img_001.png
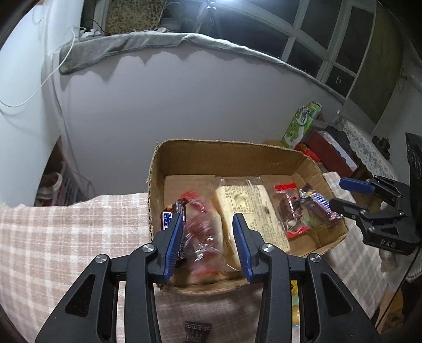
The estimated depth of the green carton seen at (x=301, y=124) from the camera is 73.7 centimetres.
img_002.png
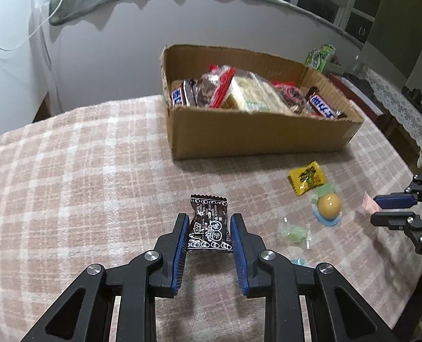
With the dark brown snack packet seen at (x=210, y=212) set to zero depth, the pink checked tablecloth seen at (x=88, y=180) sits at 3.0 centimetres.
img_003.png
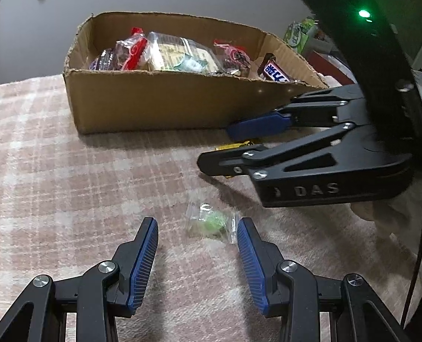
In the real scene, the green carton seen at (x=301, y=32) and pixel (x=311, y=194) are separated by 90.5 centimetres, point to point.
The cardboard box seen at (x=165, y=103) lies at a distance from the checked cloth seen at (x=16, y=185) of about 13.8 centimetres.
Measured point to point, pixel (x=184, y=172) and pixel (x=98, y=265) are 11.5 centimetres apart.
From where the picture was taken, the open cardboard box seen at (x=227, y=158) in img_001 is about 23.6 centimetres away.
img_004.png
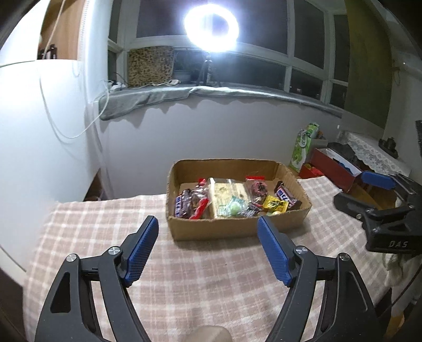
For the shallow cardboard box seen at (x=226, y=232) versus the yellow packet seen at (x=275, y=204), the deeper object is the yellow packet.
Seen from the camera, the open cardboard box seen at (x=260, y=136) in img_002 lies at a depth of 17.9 centimetres.
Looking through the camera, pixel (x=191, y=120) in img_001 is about 60.6 centimetres away.
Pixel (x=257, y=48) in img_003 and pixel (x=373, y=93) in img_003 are 29.1 centimetres apart.
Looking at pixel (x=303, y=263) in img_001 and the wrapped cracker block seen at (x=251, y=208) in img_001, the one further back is the wrapped cracker block seen at (x=251, y=208) in img_001.
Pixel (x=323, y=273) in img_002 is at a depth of 6.2 centimetres.
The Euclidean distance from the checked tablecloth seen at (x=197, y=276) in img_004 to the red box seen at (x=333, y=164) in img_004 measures 86.5 centimetres.
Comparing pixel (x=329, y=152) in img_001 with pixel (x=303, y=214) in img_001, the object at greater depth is pixel (x=329, y=152) in img_001.
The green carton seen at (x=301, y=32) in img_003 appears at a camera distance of 73.9 centimetres.
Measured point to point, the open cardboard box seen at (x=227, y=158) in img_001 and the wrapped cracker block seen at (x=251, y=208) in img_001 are 8.6 centimetres apart.
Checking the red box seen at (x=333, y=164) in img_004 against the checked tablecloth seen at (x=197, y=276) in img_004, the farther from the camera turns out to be the red box.
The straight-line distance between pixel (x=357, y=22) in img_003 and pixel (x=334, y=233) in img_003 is 16.6 centimetres.
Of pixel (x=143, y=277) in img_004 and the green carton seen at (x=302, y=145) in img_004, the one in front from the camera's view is pixel (x=143, y=277) in img_004.
